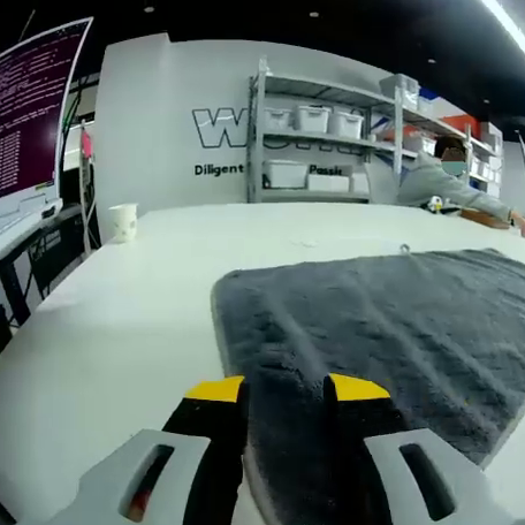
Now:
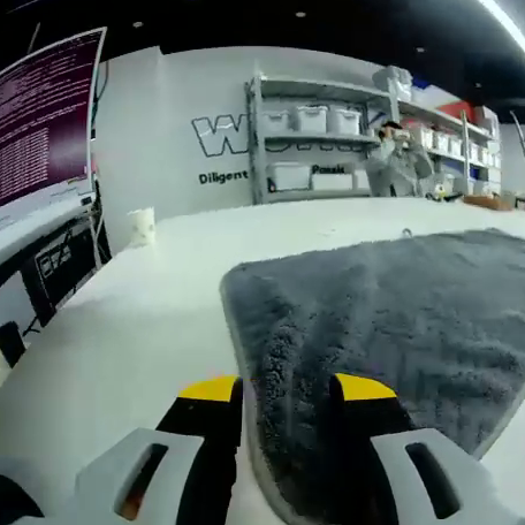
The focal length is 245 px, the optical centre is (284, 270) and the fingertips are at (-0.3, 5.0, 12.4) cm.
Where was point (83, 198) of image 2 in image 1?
[48, 208]
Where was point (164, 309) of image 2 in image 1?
[146, 315]
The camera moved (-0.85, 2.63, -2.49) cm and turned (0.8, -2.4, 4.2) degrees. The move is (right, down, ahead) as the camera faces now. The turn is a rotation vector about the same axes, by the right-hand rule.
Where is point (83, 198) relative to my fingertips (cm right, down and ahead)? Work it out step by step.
In image 1: (48, 208)
Lens distortion: too large to triangulate
Estimated depth ≈ 15.7 cm
Right of the camera ≈ -18.0 cm
Down from the camera ≈ -6.4 cm
Offset = (right, down, depth) - fingertips = (-18.0, -6.4, 15.7) - (-0.3, 5.0, 12.4) = (-17.7, -11.4, 3.3) cm
If I closed now, would that point be between the fingertips? no
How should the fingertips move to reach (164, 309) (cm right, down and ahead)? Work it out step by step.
In image 1: (146, 315)
Lens distortion: too large to triangulate
Estimated depth ≈ 23.9 cm
Right of the camera ≈ -13.0 cm
Down from the camera ≈ 4.2 cm
Offset = (right, down, depth) - fingertips = (-13.0, 4.2, 23.9) - (-0.3, 5.0, 12.4) = (-12.7, -0.8, 11.5) cm
If I closed now, would that point be between the fingertips? no
